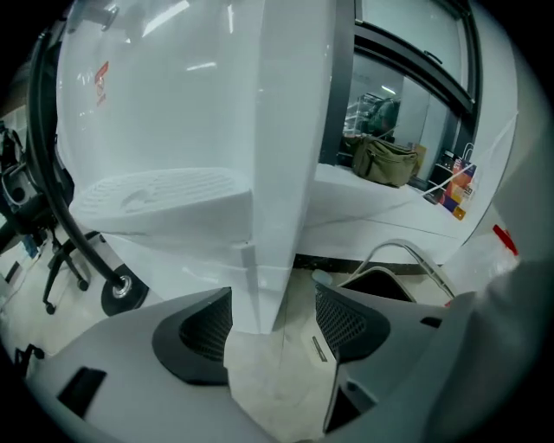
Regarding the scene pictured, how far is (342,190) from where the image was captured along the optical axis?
0.335 metres

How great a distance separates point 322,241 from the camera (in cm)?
44.1

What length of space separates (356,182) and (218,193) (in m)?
0.428

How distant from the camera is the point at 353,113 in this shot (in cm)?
54.4

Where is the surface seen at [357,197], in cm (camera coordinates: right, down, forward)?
(23.5, -7.2, 33.9)

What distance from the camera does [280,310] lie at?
1.292ft

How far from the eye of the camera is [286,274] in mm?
94

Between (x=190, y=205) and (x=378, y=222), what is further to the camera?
(x=378, y=222)

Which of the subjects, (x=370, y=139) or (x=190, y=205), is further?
(x=370, y=139)

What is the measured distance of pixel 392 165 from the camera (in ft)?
1.105

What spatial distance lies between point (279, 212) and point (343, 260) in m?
0.517

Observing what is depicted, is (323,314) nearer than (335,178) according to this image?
Yes

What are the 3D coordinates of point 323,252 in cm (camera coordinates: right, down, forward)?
(17.5, 11.0, 46.6)

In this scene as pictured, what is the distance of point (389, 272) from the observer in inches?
11.06

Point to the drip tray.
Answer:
(159, 190)

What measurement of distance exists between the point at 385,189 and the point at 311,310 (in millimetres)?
488

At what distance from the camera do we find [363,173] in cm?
40.4

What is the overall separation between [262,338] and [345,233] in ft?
1.404
